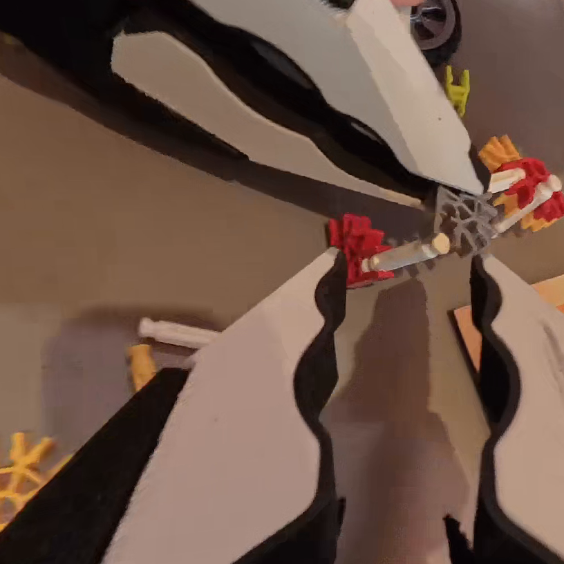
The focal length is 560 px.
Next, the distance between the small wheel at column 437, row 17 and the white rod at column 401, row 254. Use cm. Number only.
12.1
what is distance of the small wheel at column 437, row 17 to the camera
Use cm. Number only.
22.6
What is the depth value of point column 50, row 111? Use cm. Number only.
20.2
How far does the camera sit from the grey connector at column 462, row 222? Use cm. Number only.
15.4
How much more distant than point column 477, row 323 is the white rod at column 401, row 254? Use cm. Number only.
3.5
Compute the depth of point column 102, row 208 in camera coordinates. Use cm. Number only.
19.3
